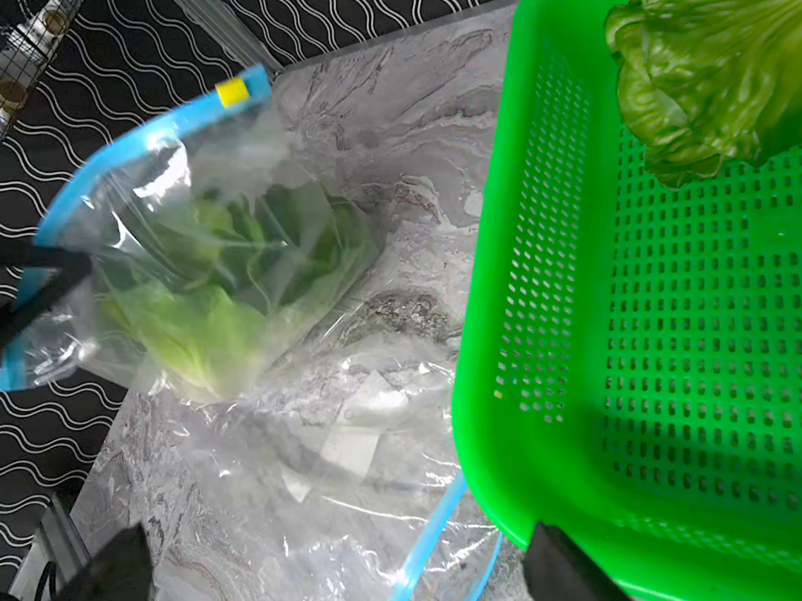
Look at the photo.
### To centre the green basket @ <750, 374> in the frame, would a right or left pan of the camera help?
Right

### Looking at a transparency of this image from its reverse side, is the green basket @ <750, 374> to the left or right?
Left

